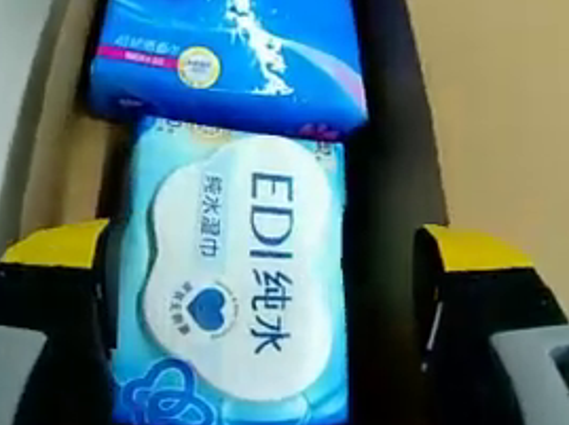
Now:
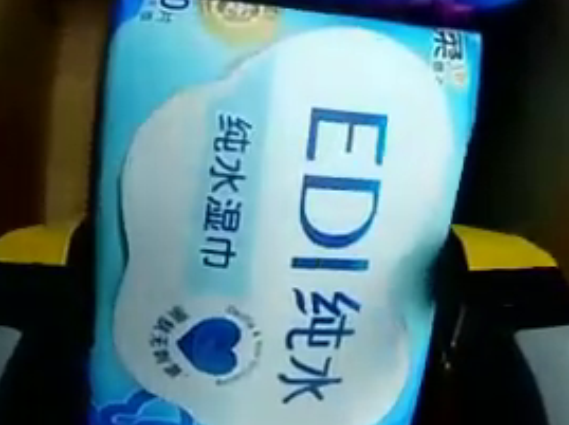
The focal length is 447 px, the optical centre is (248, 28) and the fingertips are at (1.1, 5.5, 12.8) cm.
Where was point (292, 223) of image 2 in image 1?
[248, 230]
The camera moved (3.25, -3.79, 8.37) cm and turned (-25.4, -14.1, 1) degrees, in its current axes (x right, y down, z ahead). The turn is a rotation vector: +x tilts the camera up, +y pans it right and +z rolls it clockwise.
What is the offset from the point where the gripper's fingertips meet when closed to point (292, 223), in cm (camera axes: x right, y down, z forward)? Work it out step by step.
Match in image 1: (248, 230)
Lens distortion: significant, but it mostly cancels in the depth
With the camera's turn undone = (248, 230) rotated by (25.4, 14.1, -1) degrees = (359, 20)
Parallax in y = 20 − 223 = -203 px
Pixels from centre = 20 − 28 = -8 px
Depth = (focal length × move down − pixels from centre × move ahead) / parallax = (447 × (-3.79) − (-8) × 8.37) / (-203) = (-1694.13 − (-66.96)) / (-203) = -1627.17 / (-203) = 8.0 cm
Right of the camera ≈ 0.9 cm
Down from the camera ≈ 3.7 cm
From the fingertips = (right, down, depth) − fingertips = (0.9, 3.7, 8.0) − (1.1, 5.5, 12.8) = (-0.2, -1.8, -4.8) cm
Would the fingertips close on that exact spot? maybe
